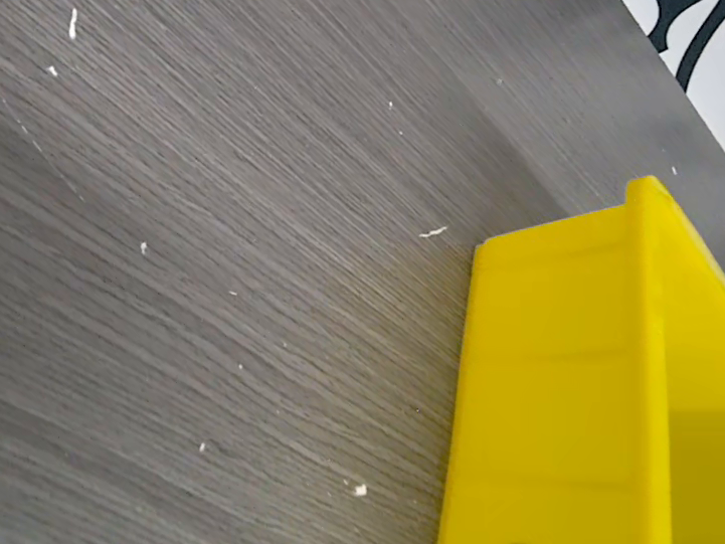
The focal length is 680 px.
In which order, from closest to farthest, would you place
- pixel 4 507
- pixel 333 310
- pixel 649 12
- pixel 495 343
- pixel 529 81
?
pixel 4 507
pixel 333 310
pixel 495 343
pixel 529 81
pixel 649 12

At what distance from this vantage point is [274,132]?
0.826 ft

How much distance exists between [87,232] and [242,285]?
0.06m

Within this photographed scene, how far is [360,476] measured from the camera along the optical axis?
0.26 m

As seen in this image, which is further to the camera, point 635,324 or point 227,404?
point 635,324

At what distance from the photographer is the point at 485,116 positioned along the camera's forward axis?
0.39 metres

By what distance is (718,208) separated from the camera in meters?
0.70

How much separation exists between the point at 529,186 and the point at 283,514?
249mm

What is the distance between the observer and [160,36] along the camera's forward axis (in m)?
0.21

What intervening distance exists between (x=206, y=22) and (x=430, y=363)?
0.516ft

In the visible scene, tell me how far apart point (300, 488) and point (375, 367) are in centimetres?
5.9

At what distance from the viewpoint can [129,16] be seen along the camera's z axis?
204mm

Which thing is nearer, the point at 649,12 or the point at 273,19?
the point at 273,19

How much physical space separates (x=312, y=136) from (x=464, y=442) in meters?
0.13

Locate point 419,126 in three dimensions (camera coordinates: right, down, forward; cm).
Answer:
(2.3, -6.4, 33.5)

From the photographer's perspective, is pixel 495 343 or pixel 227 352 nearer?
pixel 227 352

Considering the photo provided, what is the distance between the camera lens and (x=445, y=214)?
1.106ft

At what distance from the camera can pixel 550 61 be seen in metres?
0.48

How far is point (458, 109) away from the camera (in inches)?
14.46

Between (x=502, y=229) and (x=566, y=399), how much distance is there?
11.6 cm

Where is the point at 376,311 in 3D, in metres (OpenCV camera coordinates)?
(0.003, 0.014, 0.280)

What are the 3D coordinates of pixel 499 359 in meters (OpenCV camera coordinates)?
(0.049, 0.032, 0.305)

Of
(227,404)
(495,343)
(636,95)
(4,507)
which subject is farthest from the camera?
(636,95)
